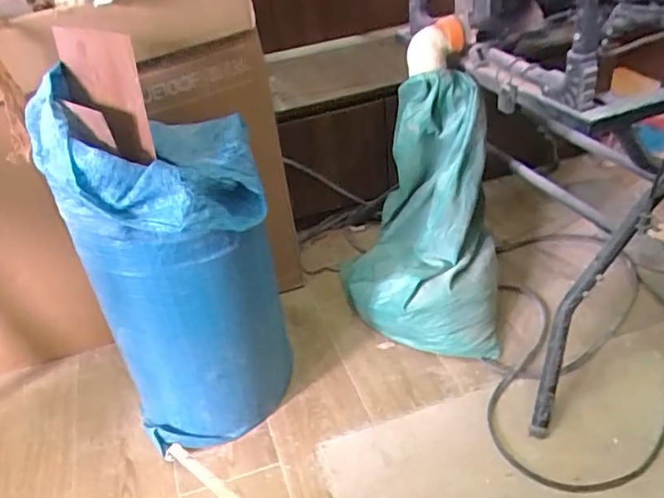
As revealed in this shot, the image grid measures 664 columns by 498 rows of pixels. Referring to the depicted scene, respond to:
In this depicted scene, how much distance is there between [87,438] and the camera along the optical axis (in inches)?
47.48

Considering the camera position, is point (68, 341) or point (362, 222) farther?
point (362, 222)

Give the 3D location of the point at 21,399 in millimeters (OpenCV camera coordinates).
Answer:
(-731, 354, 1341)

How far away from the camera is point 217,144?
985 mm

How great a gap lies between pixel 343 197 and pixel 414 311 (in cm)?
58.1

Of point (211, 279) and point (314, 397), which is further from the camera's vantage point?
point (314, 397)

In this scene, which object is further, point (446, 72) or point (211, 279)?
point (446, 72)

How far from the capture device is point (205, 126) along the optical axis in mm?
1060

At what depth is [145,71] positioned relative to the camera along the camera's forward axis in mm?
1169

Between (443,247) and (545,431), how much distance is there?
1.437 ft

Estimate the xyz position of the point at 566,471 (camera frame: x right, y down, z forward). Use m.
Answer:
(0.424, 0.405, 1.082)

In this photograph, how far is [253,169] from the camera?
0.97 metres

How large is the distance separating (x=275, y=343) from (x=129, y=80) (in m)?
0.56

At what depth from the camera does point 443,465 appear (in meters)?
1.09

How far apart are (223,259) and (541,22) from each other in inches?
36.73

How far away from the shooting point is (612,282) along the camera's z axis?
1.47 metres

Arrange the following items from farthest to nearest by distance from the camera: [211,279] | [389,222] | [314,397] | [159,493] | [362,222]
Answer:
[362,222], [389,222], [314,397], [159,493], [211,279]

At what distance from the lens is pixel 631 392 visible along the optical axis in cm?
122.0

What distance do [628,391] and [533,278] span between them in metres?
0.40

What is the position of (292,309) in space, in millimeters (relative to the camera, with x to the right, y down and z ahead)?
(-103, 159, 1520)

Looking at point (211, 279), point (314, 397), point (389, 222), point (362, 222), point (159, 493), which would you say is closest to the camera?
point (211, 279)

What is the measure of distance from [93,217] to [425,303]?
71.1 cm

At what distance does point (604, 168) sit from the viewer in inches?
78.55
